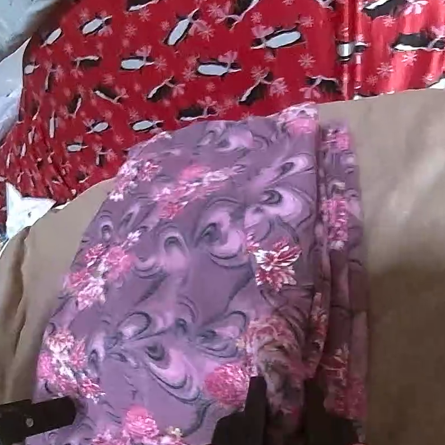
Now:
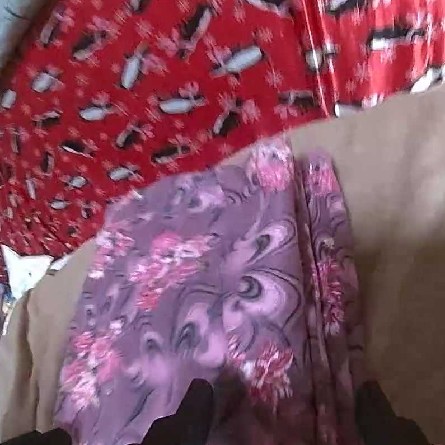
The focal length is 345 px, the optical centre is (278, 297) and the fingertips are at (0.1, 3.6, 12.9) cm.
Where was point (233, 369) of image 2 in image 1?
[246, 254]
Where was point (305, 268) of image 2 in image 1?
[318, 196]
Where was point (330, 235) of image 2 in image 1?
[341, 180]
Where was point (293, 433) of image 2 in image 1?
[291, 304]
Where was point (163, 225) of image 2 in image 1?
[191, 159]
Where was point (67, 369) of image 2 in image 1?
[73, 276]
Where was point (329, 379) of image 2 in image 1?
[329, 278]
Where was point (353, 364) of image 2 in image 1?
[351, 273]
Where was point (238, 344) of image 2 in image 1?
[254, 236]
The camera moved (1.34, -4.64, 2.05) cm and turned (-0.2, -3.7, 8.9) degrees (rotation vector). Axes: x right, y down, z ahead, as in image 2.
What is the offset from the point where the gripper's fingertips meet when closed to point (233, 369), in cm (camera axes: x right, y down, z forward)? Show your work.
Match in image 1: (246, 254)
Lens distortion: small
Without the rotation = (246, 254) rotated by (0.2, 3.7, -8.9) degrees = (262, 257)
Parallax in y = 257 - 369 = -112 px
Pixels from centre = 257 - 297 = -40 px
Depth = (focal length * move down - pixels from centre * move ahead) / parallax = (345 * (-4.64) - (-40) * 2.05) / (-112) = (-1600.8 - (-82)) / (-112) = -1518.8 / (-112) = 13.6 cm
Right of the camera = (x - centre x) * depth / focal length = (233 - 278) * 13.6 / 345 = -1.8 cm
Down from the camera = (y - centre y) * depth / focal length = (369 - 297) * 13.6 / 345 = 2.8 cm
From the fingertips = (right, down, depth) - fingertips = (-1.8, 2.8, 13.6) - (0.1, 3.6, 12.9) = (-1.9, -0.8, 0.7) cm
Would closing now pinch that exact spot? maybe
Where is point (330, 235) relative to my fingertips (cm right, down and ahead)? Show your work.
Match in image 1: (341, 180)
Lens distortion: too large to triangulate
Estimated depth ~ 17.6 cm
Right of the camera = (x - centre x) * depth / focal length = (330 - 278) * 17.6 / 345 = 2.7 cm
Down from the camera = (y - centre y) * depth / focal length = (235 - 297) * 17.6 / 345 = -3.2 cm
From the fingertips = (right, down, depth) - fingertips = (2.7, -3.2, 17.6) - (0.1, 3.6, 12.9) = (2.6, -6.8, 4.7) cm
Would closing now pinch that exact spot? no
